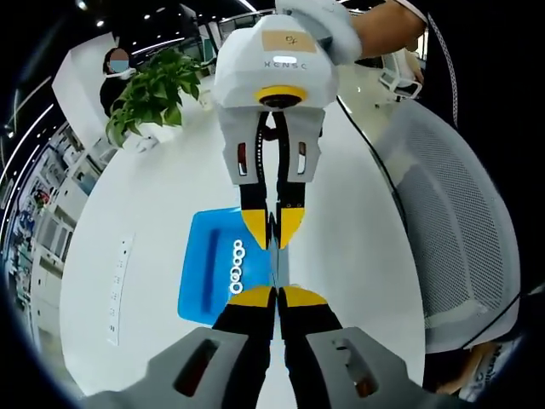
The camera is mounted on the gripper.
1. between the surface at (166, 93) and the surface at (196, 302) which is further from camera
the surface at (166, 93)
2. As seen in the photo, which lies farther from the camera: the surface at (301, 303) or the surface at (264, 204)?
the surface at (264, 204)
3. Tell me the distance from the camera to the surface at (408, 201). Roughly is fine. Spell it out.
thirty centimetres
4. Estimate the real-world distance between the surface at (392, 97) and the surface at (264, 204). Roughly is fine. Spell it out.
three hundred thirteen centimetres
5. Find the distance between the surface at (196, 302) and the surface at (166, 93). Roughly is fine. Spell it out.
fifty centimetres
6. Give me the range from the camera to the surface at (369, 106). Roughly is fine. Spell it out.
one hundred eighty-eight centimetres
7. what is distance of the surface at (392, 97) to the camera
Roughly is fine. Spell it out.
two hundred two centimetres
8. So how far is the surface at (301, 303) from the surface at (408, 201)? Roughly is fine. Spell it out.
thirty-four centimetres
